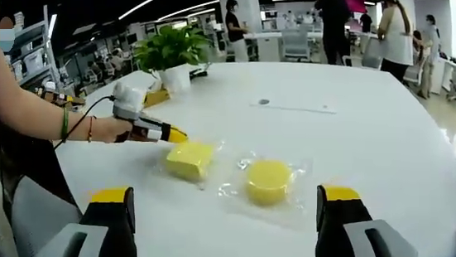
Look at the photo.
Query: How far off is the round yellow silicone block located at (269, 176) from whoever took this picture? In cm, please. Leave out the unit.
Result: 26.4
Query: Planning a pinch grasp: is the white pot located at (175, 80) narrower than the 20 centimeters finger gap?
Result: yes
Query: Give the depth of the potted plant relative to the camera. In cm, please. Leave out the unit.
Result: 63.1
